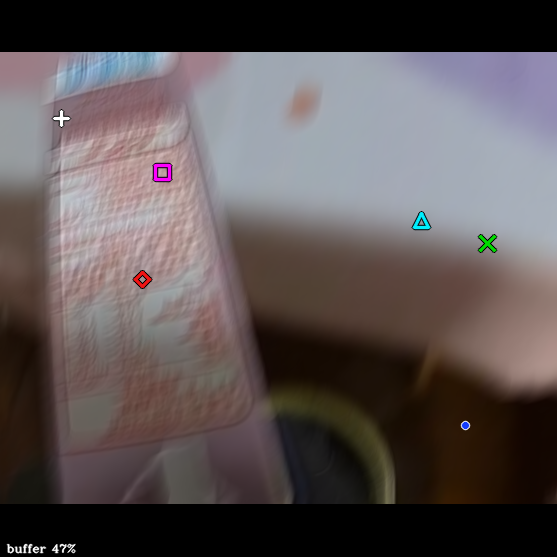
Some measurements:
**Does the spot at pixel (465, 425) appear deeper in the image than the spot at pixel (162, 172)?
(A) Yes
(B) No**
A

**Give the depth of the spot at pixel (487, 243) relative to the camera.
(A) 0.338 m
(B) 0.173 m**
B

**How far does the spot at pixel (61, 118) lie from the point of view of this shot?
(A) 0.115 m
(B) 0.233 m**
A

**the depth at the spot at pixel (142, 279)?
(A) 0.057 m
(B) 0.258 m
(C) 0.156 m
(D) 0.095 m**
D

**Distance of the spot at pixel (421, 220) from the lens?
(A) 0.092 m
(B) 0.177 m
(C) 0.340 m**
B

